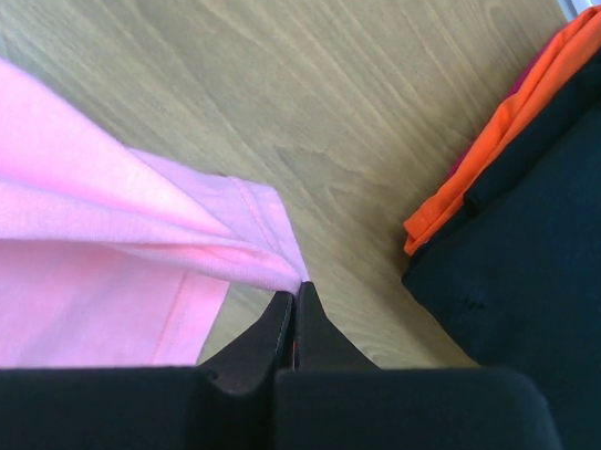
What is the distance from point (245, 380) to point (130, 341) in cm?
15.6

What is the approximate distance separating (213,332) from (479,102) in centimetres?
23.1

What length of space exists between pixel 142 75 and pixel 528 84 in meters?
0.216

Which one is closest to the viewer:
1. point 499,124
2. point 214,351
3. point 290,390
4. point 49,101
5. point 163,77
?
point 290,390

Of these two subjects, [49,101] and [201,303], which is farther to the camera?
[201,303]

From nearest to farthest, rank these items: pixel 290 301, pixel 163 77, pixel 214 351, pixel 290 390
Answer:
pixel 290 390
pixel 290 301
pixel 163 77
pixel 214 351

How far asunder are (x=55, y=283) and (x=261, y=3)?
0.548 ft

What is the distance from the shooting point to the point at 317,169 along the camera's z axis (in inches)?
9.74

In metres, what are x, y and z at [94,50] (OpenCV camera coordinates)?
(-0.090, -0.076, 0.194)

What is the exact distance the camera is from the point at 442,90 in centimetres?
28.3

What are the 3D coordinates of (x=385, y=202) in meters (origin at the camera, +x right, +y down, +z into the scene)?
(0.053, -0.014, 0.271)

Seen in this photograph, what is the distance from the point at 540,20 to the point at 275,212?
10.05 inches

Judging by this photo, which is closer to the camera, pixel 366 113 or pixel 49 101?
pixel 49 101

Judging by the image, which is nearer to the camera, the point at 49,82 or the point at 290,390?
the point at 290,390

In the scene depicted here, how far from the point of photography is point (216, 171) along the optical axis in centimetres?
22.2

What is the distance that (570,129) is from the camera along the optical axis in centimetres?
20.9

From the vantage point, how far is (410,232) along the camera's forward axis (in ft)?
0.804

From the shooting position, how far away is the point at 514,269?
0.667 ft

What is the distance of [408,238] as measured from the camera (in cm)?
25.1

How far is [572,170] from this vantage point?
20.0cm

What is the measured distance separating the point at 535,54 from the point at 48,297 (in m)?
0.350

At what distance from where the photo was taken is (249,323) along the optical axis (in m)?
0.237

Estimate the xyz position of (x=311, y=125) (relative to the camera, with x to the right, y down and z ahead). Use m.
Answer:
(0.006, -0.055, 0.244)
